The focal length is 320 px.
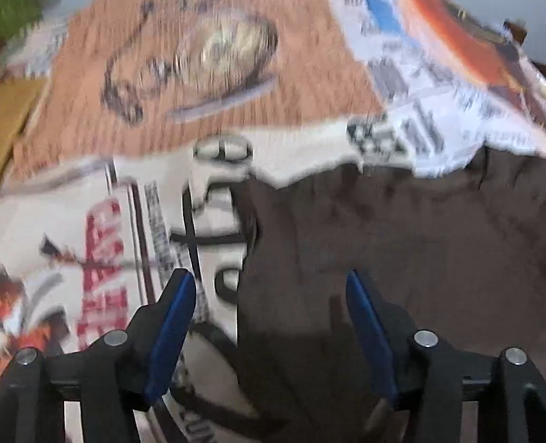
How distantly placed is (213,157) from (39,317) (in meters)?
0.19

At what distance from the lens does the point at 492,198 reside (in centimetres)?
19.1

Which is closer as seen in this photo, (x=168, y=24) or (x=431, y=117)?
(x=431, y=117)

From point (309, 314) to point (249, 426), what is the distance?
67mm

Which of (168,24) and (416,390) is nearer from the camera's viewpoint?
(416,390)

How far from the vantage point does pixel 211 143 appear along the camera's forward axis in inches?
11.06

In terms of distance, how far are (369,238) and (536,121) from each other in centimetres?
35.7

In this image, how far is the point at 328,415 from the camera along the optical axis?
5.03 inches

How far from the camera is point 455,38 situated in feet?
1.20

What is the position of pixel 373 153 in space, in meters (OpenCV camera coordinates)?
(0.080, -0.054, 0.245)

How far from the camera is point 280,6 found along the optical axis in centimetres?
36.4

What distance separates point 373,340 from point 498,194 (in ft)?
0.57

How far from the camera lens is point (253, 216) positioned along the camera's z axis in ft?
0.62

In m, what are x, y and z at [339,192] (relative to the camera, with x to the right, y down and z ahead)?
(0.041, -0.018, 0.198)

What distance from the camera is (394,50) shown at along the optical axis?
323 mm

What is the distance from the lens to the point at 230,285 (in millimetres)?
195

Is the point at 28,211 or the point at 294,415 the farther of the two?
the point at 28,211

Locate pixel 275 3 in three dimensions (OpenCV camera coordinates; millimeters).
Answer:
(4, -294, 366)

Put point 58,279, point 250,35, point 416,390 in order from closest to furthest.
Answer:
point 416,390 < point 58,279 < point 250,35

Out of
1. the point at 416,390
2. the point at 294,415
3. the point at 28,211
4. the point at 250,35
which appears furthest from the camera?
the point at 250,35

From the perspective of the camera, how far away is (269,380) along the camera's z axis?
139 millimetres

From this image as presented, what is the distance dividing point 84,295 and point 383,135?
0.902 ft
